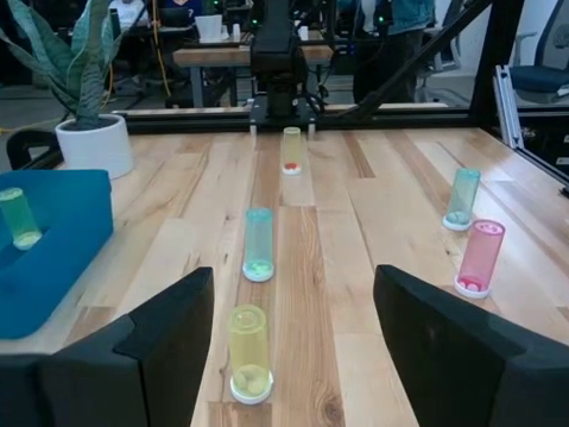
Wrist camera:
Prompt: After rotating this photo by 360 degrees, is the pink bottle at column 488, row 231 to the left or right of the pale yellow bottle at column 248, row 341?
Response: Right.

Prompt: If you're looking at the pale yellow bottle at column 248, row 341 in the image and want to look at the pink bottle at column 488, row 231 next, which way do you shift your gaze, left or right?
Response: Right.

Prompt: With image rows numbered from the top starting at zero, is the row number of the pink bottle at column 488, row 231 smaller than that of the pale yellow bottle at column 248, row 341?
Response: Yes.

